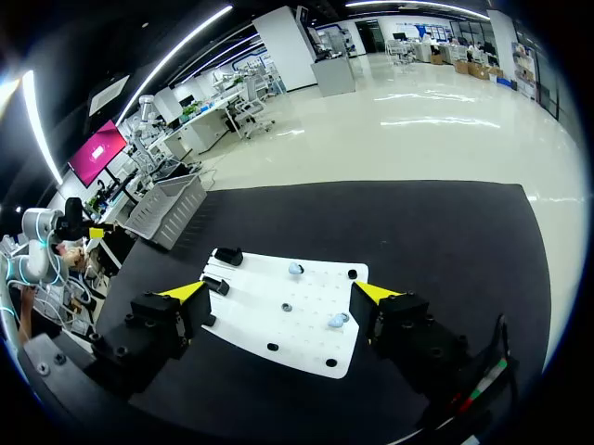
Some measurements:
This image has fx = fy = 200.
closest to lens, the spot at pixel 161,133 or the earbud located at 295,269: the earbud located at 295,269
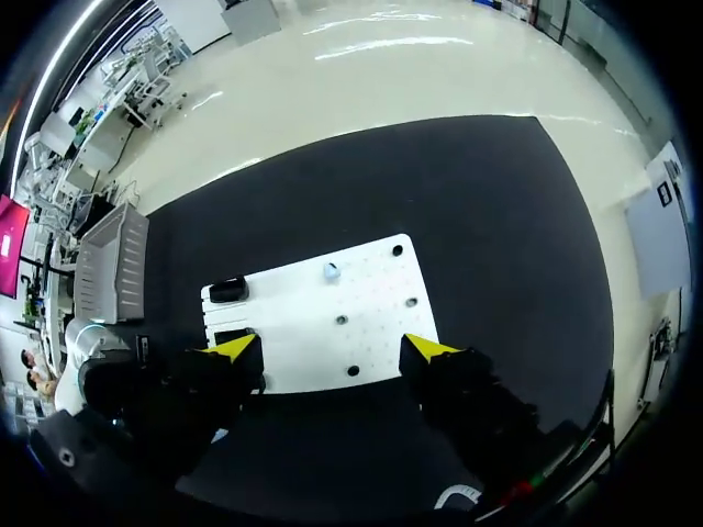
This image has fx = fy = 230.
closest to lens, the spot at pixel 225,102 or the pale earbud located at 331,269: the pale earbud located at 331,269
